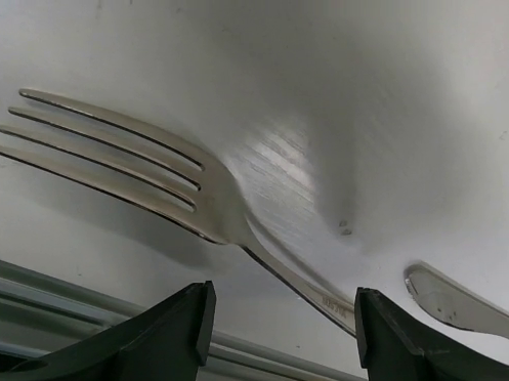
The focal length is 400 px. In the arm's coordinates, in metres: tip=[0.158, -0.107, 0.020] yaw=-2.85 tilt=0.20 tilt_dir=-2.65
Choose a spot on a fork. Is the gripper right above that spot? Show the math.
Fork: at (212, 212)
Where the gripper would land: (276, 267)
Gap right in the picture ≈ -0.019 m
Gap up in the picture ≈ 0.033 m
Picture right, in the arm's axes = (cos(yaw), sin(yaw)) = (cos(-2.85), sin(-2.85)) = (-0.958, -0.287)
Picture up, in the arm's axes = (-sin(yaw), cos(yaw)) = (0.287, -0.958)
Move = gap right * picture right + gap up * picture up = -0.019 * (-0.958, -0.287) + 0.033 * (0.287, -0.958) = (0.028, -0.026) m
Target = tip + move = (0.158, -0.107) + (0.028, -0.026) = (0.186, -0.133) m
Length of the move = sqrt(0.028^2 + (-0.026)^2) = 0.038 m
Lined up (within 0.02 m)? 0.038 >= 0.02, so no
